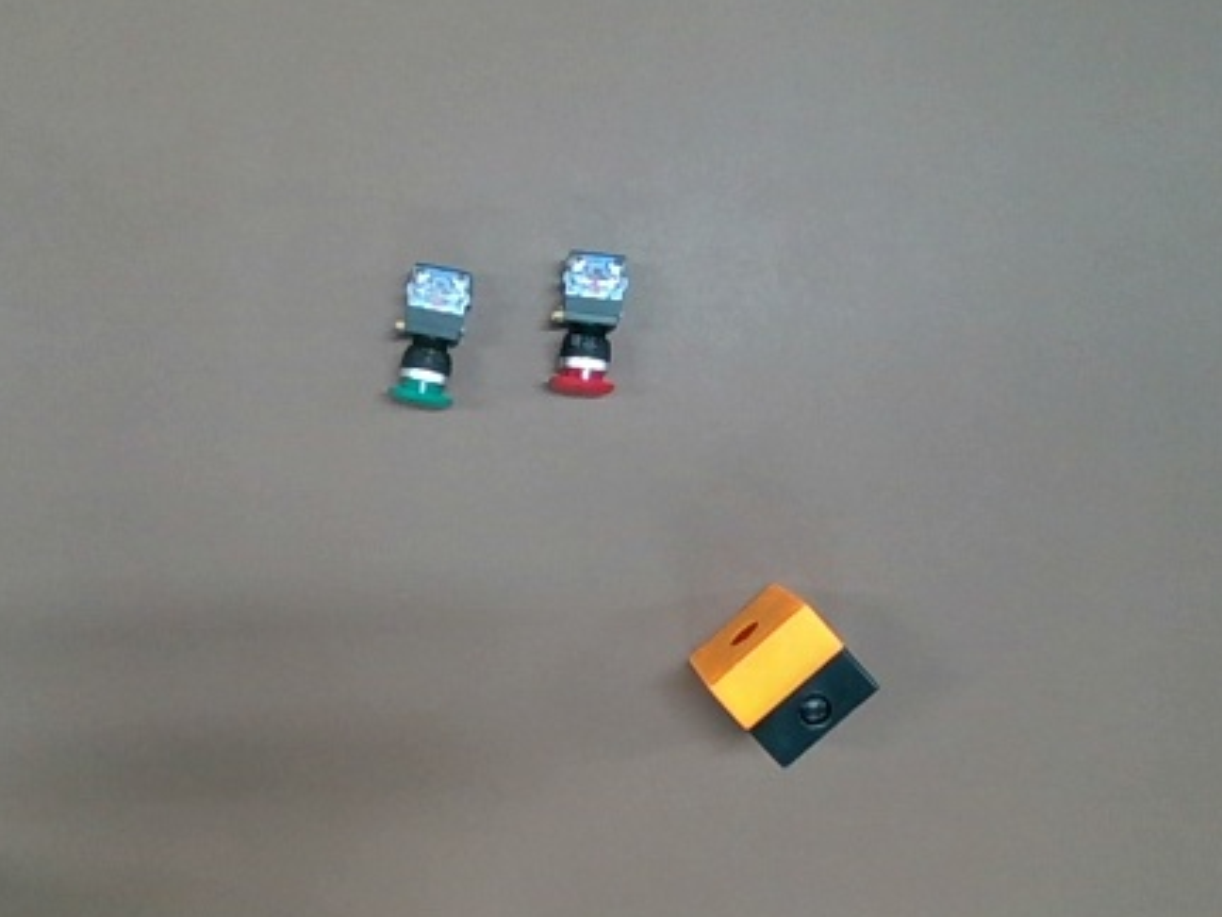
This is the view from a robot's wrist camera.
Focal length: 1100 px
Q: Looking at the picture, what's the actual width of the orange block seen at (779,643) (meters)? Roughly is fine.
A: 0.07 meters
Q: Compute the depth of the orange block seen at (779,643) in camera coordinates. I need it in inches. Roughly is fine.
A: 24 inches
